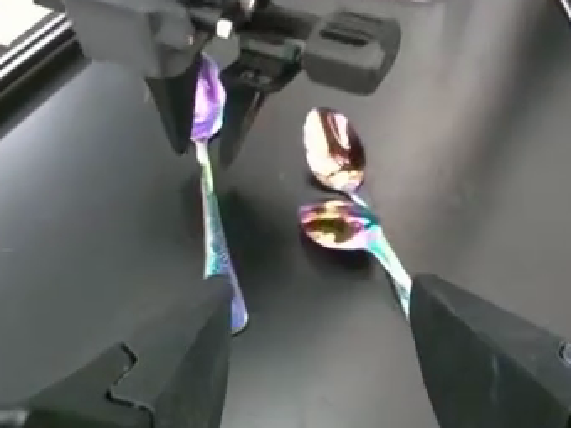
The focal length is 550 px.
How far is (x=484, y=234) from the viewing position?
0.288 metres

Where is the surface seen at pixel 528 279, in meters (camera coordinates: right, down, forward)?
(0.118, 0.032, 0.269)

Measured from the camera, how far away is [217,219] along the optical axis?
11.82 inches

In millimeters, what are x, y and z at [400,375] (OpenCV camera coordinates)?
(50, 70, 239)

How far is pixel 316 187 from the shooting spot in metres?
0.314

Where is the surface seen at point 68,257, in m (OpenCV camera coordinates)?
(-0.116, 0.023, 0.286)

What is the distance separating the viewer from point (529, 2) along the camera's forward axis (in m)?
0.436

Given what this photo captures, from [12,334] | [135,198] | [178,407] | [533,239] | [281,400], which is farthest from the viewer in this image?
[135,198]

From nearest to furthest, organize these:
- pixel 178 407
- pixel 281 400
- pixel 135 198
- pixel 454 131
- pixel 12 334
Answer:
pixel 178 407
pixel 281 400
pixel 12 334
pixel 135 198
pixel 454 131

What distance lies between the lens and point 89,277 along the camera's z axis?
27.7 centimetres

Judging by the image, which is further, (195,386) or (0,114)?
(0,114)

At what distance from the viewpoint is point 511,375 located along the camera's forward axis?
7.1 cm

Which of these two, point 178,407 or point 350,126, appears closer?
point 178,407

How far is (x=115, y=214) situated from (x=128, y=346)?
0.803 feet

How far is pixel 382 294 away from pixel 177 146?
0.141 metres

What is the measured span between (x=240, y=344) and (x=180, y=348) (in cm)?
18.3

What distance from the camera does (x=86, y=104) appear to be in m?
0.372

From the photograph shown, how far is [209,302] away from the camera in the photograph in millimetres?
90

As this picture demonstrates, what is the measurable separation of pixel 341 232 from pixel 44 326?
0.152m

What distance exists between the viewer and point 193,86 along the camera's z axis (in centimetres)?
29.9

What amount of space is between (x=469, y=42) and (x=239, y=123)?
0.715 feet

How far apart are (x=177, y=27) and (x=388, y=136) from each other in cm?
17.4

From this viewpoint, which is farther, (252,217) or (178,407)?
(252,217)
